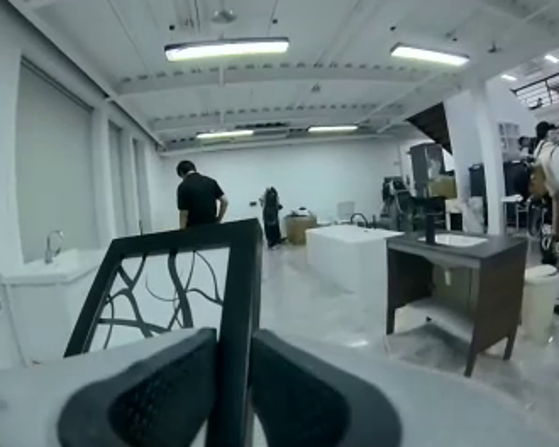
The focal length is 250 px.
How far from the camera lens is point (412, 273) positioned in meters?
1.978

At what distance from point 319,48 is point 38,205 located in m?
3.590

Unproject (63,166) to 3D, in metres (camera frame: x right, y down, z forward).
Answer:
(-2.230, -0.576, 2.045)

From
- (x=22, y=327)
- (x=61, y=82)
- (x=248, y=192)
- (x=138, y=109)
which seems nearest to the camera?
(x=22, y=327)

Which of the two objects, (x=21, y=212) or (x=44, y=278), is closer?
(x=44, y=278)

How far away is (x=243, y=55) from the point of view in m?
2.801

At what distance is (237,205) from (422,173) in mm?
4125

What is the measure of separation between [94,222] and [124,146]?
1669 mm

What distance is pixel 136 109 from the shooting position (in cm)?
358.5

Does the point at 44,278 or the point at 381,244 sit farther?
the point at 381,244

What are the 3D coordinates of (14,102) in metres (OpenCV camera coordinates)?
(-1.915, -0.887, 1.142)

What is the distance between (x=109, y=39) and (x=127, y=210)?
2.721m

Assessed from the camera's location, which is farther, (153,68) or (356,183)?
(356,183)

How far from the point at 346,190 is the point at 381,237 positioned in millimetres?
2816

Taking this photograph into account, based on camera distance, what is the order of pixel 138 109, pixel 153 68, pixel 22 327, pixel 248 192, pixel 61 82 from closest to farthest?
pixel 22 327
pixel 61 82
pixel 153 68
pixel 138 109
pixel 248 192

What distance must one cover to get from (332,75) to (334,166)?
7.692ft

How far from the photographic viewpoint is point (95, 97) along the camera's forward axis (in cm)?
247.2

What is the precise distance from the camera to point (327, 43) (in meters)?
2.781

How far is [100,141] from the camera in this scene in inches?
107.38

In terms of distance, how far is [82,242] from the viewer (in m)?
2.389

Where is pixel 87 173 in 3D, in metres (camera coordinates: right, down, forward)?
(-2.369, -0.606, 2.584)

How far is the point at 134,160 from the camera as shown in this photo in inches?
164.21

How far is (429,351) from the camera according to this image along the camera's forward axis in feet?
5.499
